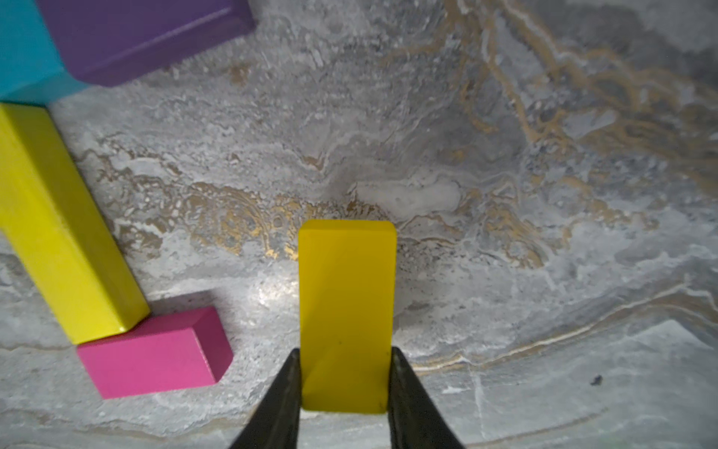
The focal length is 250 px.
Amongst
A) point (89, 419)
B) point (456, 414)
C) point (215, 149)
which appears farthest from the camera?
point (89, 419)

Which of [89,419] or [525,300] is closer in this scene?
[525,300]

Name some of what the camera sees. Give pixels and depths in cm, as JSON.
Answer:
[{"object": "held block", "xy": [346, 295], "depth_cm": 8.0}]

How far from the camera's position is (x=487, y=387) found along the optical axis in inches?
4.60

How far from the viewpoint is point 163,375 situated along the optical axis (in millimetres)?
112

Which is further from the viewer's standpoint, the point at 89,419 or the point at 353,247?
the point at 89,419

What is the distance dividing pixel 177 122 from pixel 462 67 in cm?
10.8

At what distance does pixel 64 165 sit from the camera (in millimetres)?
101

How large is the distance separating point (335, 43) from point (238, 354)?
134 millimetres

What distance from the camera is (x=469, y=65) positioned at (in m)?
0.086

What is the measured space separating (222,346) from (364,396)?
0.240ft

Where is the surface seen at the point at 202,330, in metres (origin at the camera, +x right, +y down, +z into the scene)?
(-0.064, 0.045, 0.110)

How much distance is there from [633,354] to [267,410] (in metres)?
0.148

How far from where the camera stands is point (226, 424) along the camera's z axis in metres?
0.137

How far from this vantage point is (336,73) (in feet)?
0.296

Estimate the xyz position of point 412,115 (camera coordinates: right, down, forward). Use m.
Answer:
(0.023, -0.035, 0.091)

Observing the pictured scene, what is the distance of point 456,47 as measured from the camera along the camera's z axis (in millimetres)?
85

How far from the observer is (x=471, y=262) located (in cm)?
10.3
